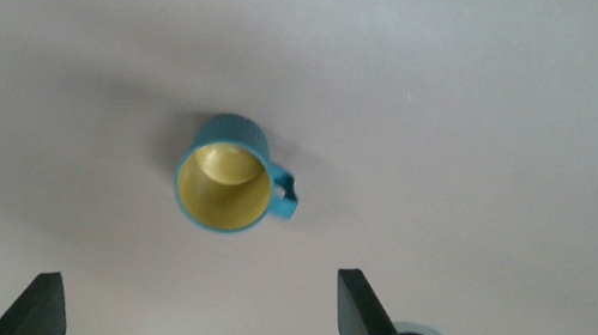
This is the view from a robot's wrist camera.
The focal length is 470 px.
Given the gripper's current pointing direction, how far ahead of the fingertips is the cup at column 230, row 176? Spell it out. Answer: twelve inches
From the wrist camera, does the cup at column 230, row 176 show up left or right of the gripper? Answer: right
